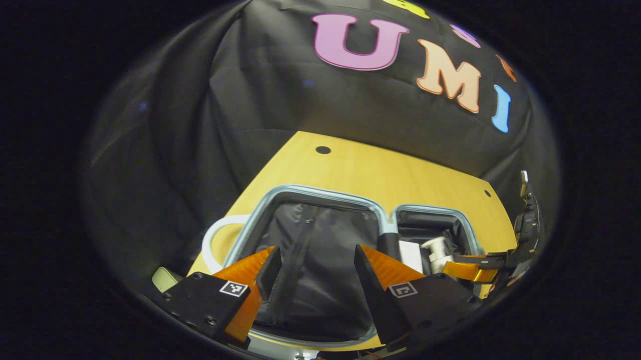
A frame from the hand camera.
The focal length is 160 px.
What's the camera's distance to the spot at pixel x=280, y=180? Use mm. 417 mm
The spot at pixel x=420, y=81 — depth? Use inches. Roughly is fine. 15 in
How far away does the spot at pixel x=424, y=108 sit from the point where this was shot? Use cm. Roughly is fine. 45 cm
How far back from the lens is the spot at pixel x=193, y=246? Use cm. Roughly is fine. 65 cm
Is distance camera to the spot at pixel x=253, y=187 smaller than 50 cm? yes
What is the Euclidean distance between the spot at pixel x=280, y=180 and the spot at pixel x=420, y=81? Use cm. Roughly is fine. 62 cm
